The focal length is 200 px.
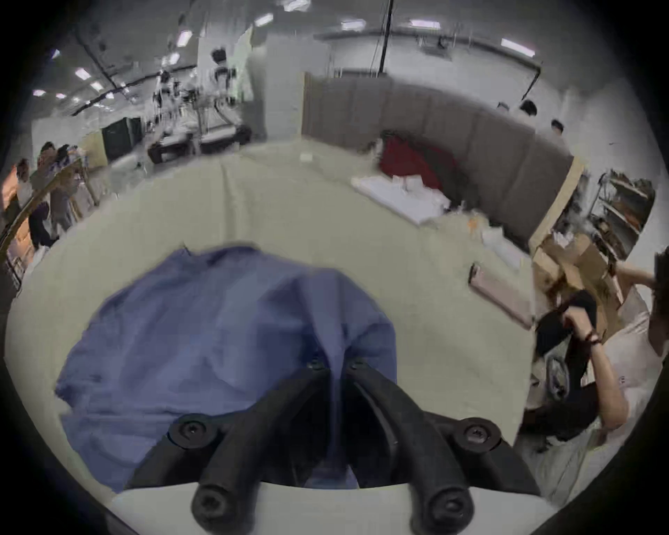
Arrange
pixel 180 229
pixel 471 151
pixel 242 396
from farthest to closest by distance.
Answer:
pixel 471 151 → pixel 180 229 → pixel 242 396

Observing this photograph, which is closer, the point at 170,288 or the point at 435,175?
the point at 170,288

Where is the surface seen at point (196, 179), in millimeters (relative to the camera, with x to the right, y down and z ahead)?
(-402, -257, 446)

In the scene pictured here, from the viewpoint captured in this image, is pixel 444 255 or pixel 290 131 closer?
pixel 444 255

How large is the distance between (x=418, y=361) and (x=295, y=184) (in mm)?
428

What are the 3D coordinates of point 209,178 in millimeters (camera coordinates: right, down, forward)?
(-354, -253, 449)

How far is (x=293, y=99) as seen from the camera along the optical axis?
7.039 ft

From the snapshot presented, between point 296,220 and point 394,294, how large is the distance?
20.6 centimetres

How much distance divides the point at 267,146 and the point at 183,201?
0.48 meters

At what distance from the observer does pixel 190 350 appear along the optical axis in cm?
15.2

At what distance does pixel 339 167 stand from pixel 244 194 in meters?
0.30

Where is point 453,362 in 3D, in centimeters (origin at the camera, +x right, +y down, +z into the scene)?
(14.0, 11.2, 19.2)

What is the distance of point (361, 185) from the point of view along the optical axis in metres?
0.45

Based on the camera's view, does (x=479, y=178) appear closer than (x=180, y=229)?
No

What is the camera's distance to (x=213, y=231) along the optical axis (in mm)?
294

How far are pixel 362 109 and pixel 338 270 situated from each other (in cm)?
69.3

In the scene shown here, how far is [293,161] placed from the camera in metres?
0.55

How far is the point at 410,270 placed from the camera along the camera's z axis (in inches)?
11.28

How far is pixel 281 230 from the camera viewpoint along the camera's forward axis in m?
0.31

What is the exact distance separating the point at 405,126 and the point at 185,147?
11.065 ft

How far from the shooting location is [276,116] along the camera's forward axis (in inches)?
87.49

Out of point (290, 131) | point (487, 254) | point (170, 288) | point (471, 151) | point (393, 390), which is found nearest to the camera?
point (393, 390)

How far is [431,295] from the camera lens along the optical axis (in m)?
0.26
